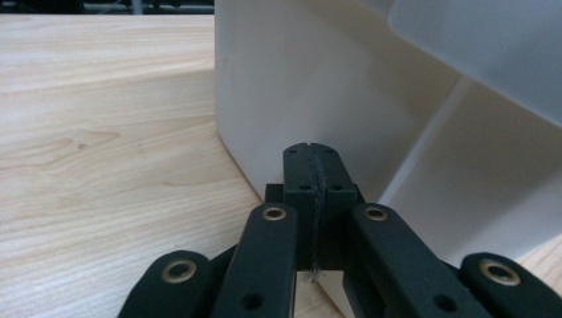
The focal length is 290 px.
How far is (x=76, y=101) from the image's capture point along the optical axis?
20.3 centimetres

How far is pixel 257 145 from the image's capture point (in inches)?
6.01

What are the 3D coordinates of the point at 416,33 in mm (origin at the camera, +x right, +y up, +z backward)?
(31, 28, -65)

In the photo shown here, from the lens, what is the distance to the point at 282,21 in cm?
9.6

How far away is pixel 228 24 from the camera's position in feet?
0.437

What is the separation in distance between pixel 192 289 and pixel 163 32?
316 millimetres

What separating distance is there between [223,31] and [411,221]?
121mm

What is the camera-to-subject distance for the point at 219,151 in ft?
0.631

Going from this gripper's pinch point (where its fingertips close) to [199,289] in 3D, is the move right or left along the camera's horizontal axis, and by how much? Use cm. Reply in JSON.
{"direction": "left", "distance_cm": 2.5}

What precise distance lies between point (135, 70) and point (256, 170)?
158mm

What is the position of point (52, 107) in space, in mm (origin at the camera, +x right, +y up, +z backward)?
(-156, 35, -194)

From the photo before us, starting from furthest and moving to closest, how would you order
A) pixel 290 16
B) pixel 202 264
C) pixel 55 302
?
pixel 55 302 → pixel 290 16 → pixel 202 264

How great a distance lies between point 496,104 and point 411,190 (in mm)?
30

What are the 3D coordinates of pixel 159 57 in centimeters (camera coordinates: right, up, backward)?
(-11.3, 9.4, -26.6)

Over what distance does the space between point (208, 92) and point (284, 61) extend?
0.502ft

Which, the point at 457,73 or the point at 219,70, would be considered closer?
the point at 457,73

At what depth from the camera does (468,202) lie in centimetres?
7.1

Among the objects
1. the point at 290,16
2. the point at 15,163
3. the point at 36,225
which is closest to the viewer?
the point at 290,16

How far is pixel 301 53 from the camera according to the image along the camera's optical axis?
94 millimetres

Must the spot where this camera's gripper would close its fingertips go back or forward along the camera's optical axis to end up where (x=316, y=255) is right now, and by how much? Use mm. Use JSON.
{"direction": "back", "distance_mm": 32}

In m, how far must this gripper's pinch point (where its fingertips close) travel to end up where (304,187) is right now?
0.034

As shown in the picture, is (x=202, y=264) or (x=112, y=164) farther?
(x=112, y=164)

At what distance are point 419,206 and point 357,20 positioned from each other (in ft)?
0.176

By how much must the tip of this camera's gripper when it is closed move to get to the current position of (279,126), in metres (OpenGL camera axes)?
(-0.011, 0.022, -0.011)

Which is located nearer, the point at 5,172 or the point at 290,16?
the point at 290,16

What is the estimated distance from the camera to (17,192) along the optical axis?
0.146m

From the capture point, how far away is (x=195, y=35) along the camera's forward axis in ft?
1.025
